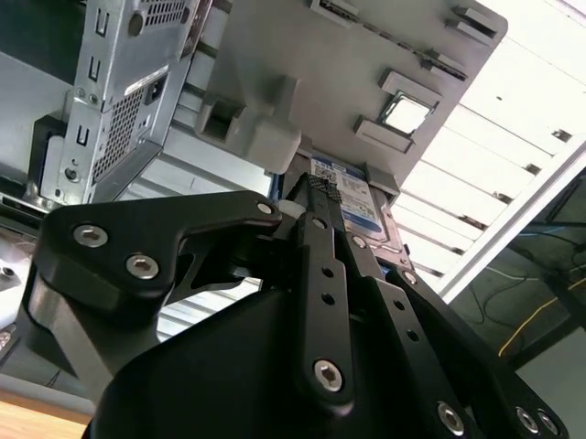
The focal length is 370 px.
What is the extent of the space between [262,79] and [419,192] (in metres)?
0.20

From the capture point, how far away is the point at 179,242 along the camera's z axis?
0.273 feet

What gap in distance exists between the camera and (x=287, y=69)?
326mm

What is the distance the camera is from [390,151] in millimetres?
353

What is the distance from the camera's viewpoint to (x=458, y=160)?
0.37 m

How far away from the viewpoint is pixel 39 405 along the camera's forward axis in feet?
4.24

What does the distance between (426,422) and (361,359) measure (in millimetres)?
20

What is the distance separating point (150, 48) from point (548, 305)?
6.179 ft

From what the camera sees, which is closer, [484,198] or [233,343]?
[233,343]

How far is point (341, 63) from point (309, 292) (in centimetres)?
28.5

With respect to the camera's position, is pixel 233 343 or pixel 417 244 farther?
pixel 417 244

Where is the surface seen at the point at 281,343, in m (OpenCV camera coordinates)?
(-0.002, 0.026, 0.075)

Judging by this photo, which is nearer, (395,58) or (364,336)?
(364,336)

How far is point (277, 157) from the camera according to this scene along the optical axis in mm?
222

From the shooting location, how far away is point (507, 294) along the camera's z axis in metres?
1.55

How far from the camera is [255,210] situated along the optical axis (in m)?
0.11

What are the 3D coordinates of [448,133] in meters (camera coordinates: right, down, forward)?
(0.155, -0.084, 0.358)

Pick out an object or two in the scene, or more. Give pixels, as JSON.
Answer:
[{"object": "disk", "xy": [343, 187]}]
